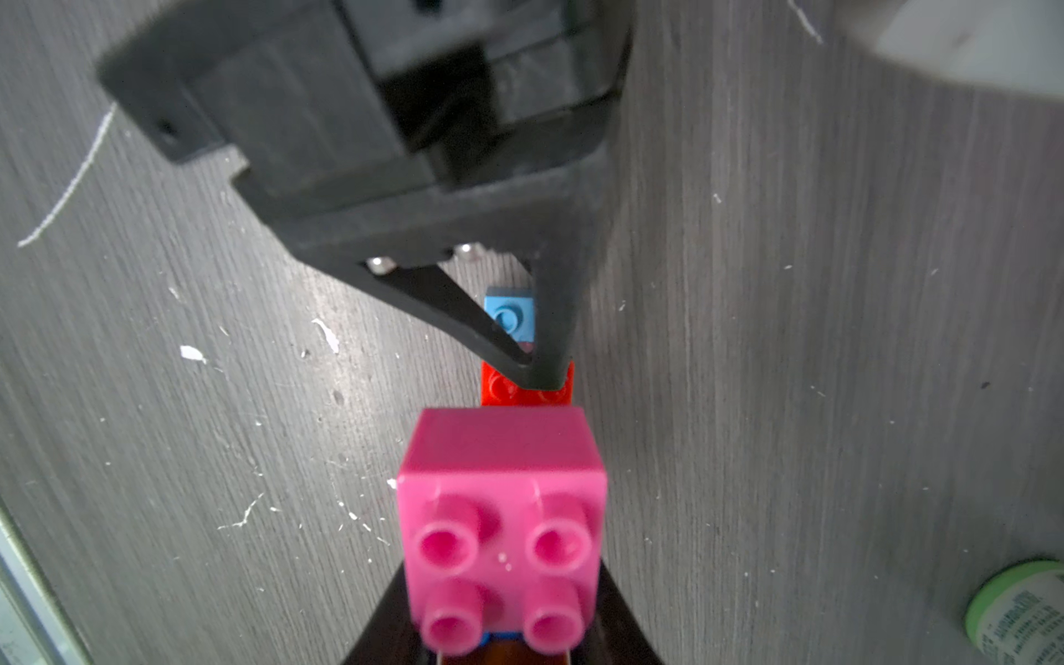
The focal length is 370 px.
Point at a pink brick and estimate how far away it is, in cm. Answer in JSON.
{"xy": [500, 472], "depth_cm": 5.6}
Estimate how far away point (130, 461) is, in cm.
17.5
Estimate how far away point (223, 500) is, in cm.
18.1
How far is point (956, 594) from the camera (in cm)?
19.9
